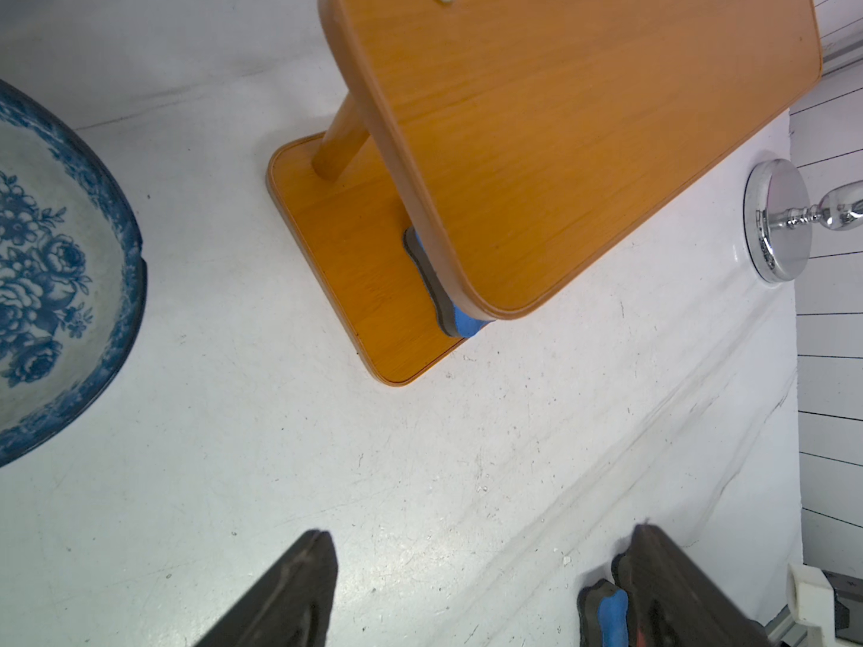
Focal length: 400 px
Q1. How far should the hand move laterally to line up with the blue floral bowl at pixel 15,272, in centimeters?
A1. 17.2 left

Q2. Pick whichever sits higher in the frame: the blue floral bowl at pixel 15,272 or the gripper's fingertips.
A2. the blue floral bowl at pixel 15,272

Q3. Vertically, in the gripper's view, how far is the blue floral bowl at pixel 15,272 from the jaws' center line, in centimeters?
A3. 3.4 up

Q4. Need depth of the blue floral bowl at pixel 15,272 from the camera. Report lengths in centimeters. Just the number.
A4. 15.0

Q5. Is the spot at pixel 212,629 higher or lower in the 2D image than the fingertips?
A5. lower

